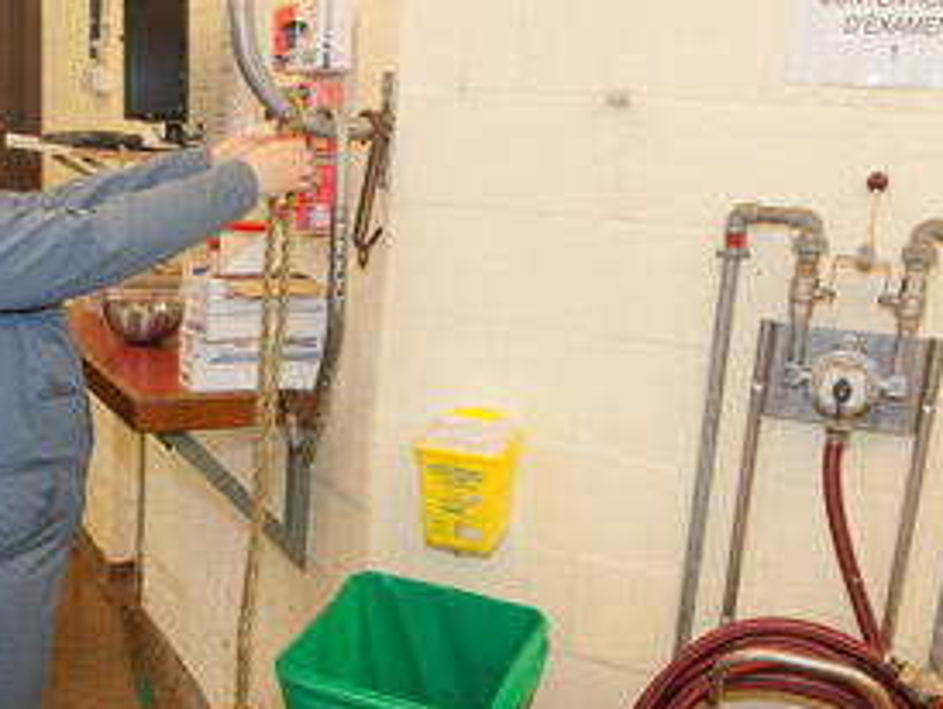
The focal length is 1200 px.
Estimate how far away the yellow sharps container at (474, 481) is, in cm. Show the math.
Edge pixels: (472, 406), (472, 555)
Physical size ≈ 22.5 cm
Size in pixels = 555 - 406 = 149 px
Distance = focal length · physical size / size in pixels = 1200 · 22.5 / 149 = 181.2 cm
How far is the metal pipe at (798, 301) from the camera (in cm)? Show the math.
Edge pixels: (813, 210), (792, 369)
Physical size ≈ 21.8 cm
Size in pixels = √((813 - 792)² + (369 - 210)²) = 160 px
Distance = focal length · physical size / size in pixels = 1200 · 21.8 / 160 = 163.5 cm
